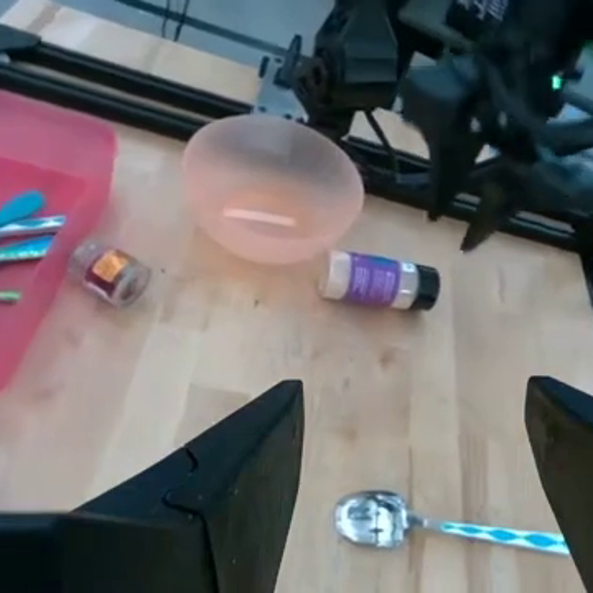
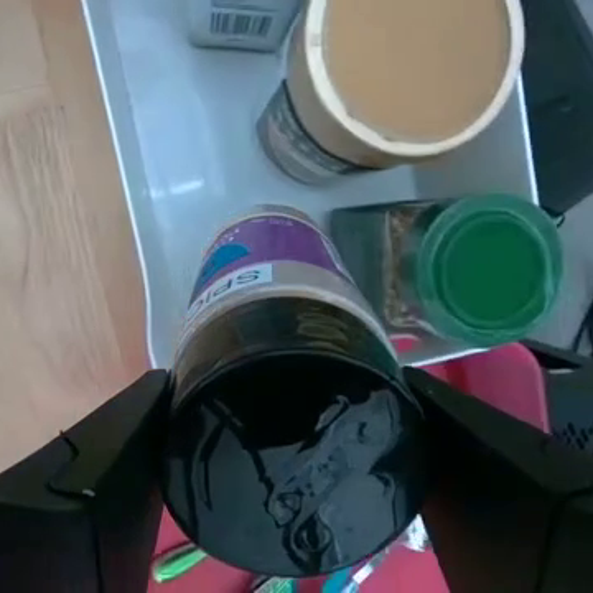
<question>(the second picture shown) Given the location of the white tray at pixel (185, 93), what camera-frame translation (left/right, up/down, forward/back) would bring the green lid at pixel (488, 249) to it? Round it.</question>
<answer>left: 9 centimeters, up: 8 centimeters and forward: 9 centimeters</answer>
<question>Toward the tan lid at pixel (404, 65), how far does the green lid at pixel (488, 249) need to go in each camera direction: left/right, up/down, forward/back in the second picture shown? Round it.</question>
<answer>left: 3 centimeters, up: 5 centimeters and back: 1 centimeter</answer>
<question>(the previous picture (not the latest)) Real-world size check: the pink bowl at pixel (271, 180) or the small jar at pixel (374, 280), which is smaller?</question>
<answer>the small jar</answer>
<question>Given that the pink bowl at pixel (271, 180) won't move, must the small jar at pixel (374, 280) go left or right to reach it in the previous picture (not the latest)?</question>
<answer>left</answer>
